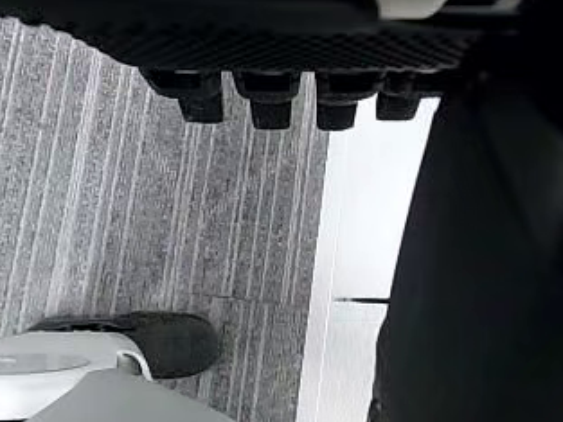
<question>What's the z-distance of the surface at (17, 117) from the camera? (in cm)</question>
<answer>58.9</answer>
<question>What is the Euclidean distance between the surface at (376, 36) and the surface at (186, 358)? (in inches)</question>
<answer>21.5</answer>
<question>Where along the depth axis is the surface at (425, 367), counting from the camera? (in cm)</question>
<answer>6.0</answer>
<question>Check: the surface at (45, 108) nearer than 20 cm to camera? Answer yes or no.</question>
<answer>no</answer>
